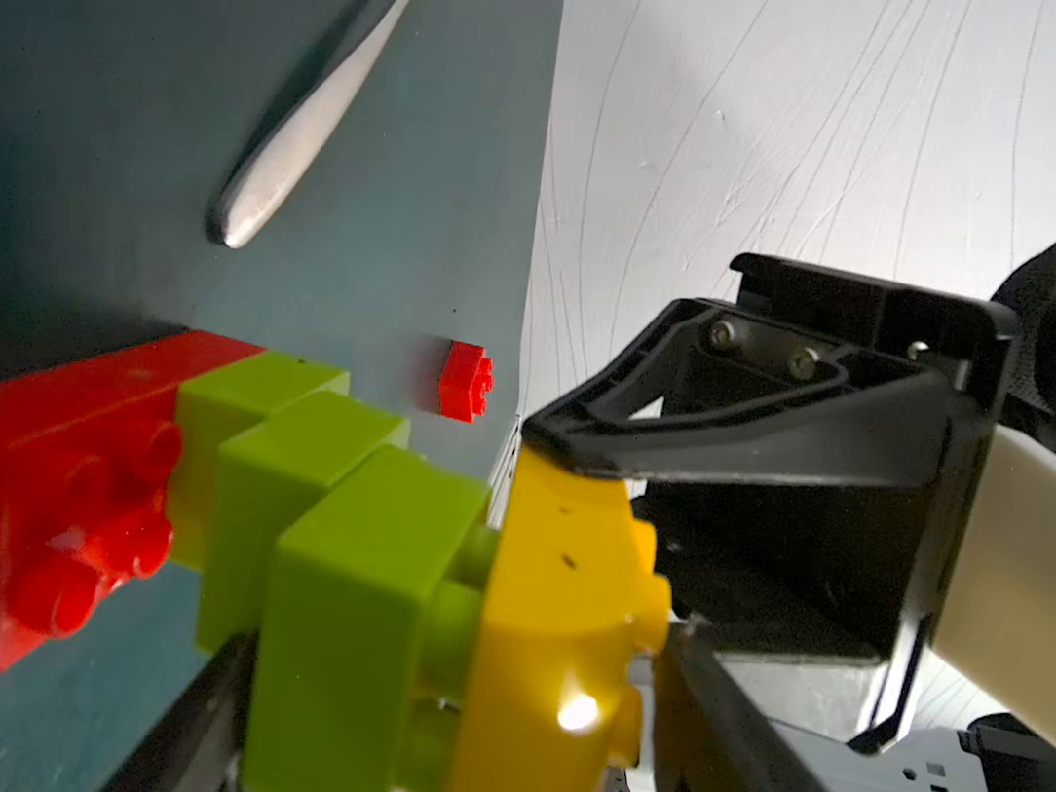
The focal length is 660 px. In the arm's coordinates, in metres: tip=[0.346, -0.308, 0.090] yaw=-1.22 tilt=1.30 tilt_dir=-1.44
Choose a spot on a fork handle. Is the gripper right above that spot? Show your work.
Fork handle: pixel (279, 162)
Going straight down, the gripper lands at: (149, 572)
Error right in the picture ≈ 0.088 m
Error up in the picture ≈ 0.022 m
Picture right, in the arm's axes = (cos(yaw), sin(yaw)) = (cos(-1.22), sin(-1.22)) = (0.344, -0.939)
Picture up, in the arm's axes = (-sin(yaw), cos(yaw)) = (0.939, 0.344)
Move = error right × picture right + error up × picture up = 0.088 × (0.344, -0.939) + 0.022 × (0.939, 0.344) = (0.051, -0.075) m
Target = tip + move = (0.346, -0.308) + (0.051, -0.075) = (0.397, -0.383) m
Distance to move = √(0.051² + (-0.075)²) = 0.091 m
Lined up (within 0.02 m)? 0.091 ≥ 0.02, so no
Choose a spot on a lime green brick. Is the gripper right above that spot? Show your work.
Lime green brick: pixel (370, 608)
Going straight down, the gripper lands at: (149, 572)
Error right in the picture ≈ -0.008 m (measured parallel to the ground, though from here the point appears right of the landing spot)
Error up in the picture ≈ 0.027 m (measured parallel to the ground, though from here the point appears below the landing spot)
Picture right, in the arm's axes = (cos(yaw), sin(yaw)) = (cos(-1.22), sin(-1.22)) = (0.344, -0.939)
Picture up, in the arm's axes = (-sin(yaw), cos(yaw)) = (0.939, 0.344)
Move = error right × picture right + error up × picture up = -0.008 × (0.344, -0.939) + 0.027 × (0.939, 0.344) = (0.023, 0.017) m
Target = tip + move = (0.346, -0.308) + (0.023, 0.017) = (0.369, -0.291) m
Distance to move = √(0.023² + 0.017²) = 0.029 m
Lined up (within 0.02 m)? 0.029 ≥ 0.02, so no
